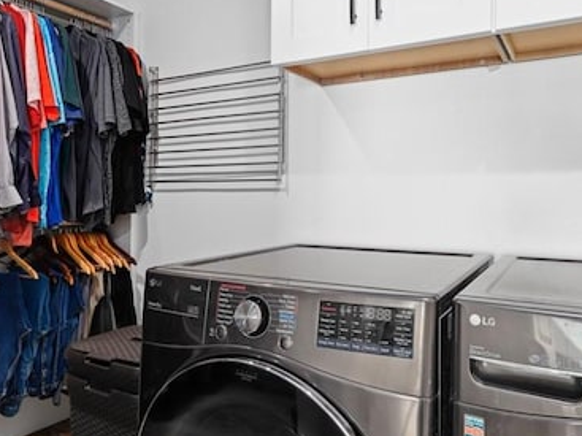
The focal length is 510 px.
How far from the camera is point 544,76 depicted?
57.1 inches

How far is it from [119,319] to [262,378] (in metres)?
1.47

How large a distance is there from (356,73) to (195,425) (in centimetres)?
120

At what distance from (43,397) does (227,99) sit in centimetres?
139

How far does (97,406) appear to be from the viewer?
56.3 inches

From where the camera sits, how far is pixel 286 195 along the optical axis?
1.94m

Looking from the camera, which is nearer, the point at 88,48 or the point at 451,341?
the point at 451,341

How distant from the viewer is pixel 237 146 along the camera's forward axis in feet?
6.83

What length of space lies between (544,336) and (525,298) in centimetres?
10

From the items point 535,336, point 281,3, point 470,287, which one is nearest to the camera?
point 535,336

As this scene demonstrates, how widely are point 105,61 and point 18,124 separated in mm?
435

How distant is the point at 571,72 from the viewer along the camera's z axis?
55.6 inches

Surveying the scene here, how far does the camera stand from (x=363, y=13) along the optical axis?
138cm

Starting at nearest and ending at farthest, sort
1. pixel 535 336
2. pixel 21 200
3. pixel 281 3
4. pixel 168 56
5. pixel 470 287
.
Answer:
1. pixel 535 336
2. pixel 470 287
3. pixel 281 3
4. pixel 21 200
5. pixel 168 56

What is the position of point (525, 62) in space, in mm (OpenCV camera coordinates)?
(697, -461, 1477)

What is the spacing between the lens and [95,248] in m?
2.30

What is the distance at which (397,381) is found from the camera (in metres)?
0.89

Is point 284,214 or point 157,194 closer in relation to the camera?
point 284,214

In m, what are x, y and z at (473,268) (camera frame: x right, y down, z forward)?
(0.46, 0.13, 1.26)

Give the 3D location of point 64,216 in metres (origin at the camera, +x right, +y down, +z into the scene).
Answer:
(-0.85, -0.01, 2.01)

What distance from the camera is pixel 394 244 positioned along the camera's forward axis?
67.2 inches

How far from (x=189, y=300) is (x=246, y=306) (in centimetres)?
15
